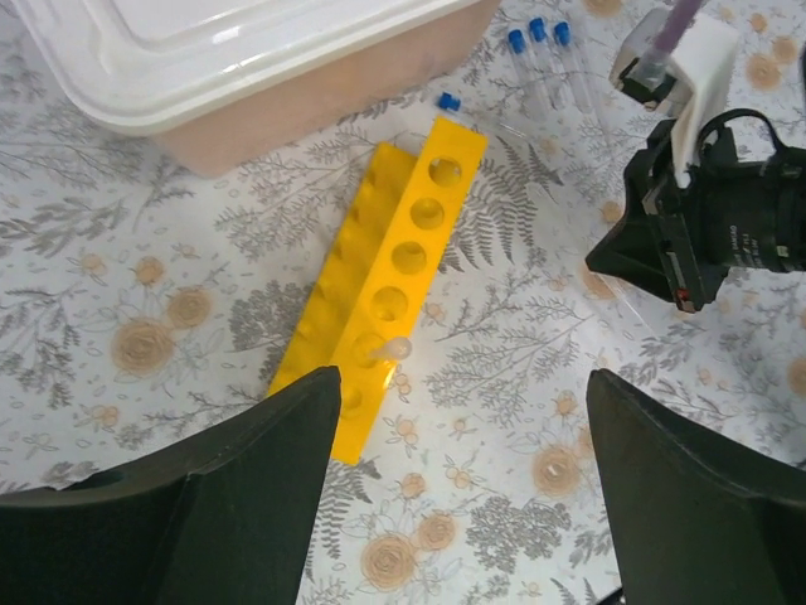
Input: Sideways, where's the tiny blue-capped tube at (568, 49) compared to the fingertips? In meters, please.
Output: 0.090 right
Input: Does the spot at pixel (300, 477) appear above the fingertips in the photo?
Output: no
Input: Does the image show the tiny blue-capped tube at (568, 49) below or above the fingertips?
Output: above
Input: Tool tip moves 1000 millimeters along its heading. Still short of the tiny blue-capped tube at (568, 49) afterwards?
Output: no
